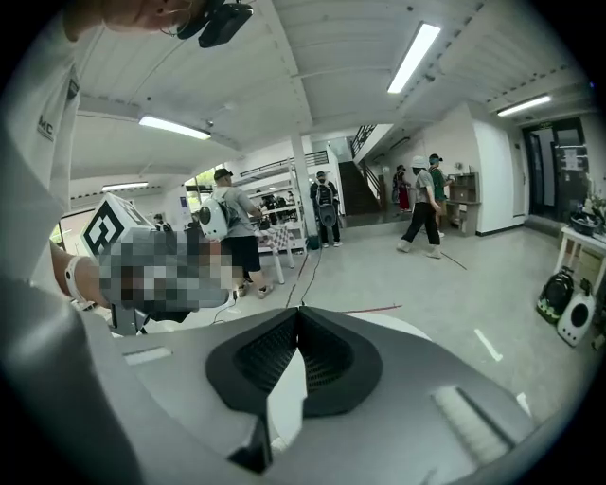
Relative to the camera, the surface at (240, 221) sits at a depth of 1.547 meters.
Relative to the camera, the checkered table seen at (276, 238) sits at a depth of 1.985 meters.
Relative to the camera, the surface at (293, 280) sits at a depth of 2.093 meters.
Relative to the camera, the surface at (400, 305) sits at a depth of 1.204 meters.
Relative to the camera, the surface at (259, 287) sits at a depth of 1.827 meters.
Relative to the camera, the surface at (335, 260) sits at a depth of 2.490 meters.
